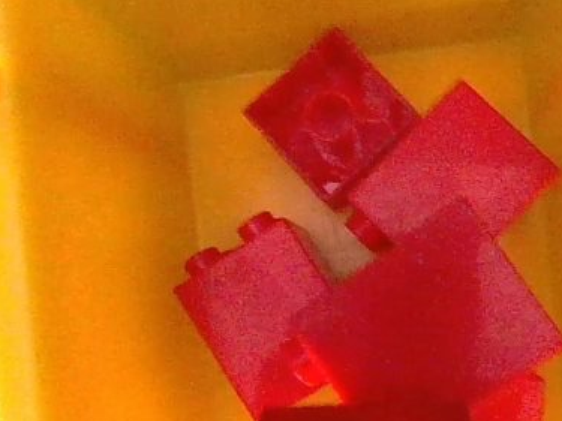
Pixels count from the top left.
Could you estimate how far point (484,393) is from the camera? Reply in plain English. Relative to the camera, point (484,393) sits at a depth of 9.5 cm.
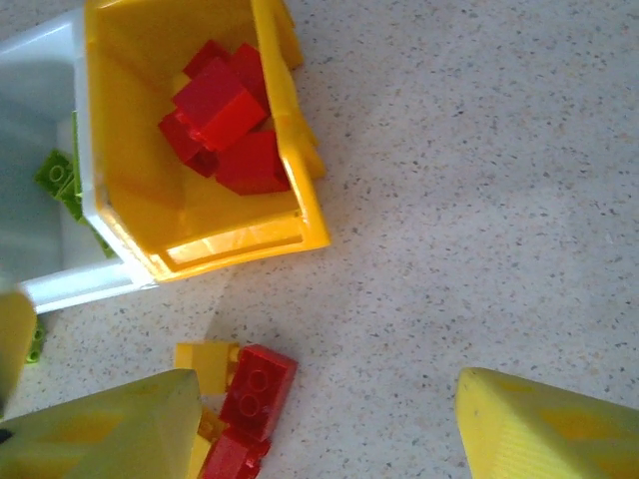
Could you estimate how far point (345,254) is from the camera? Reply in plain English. Relative to the camera, point (345,254) sits at a depth of 25.8 cm.
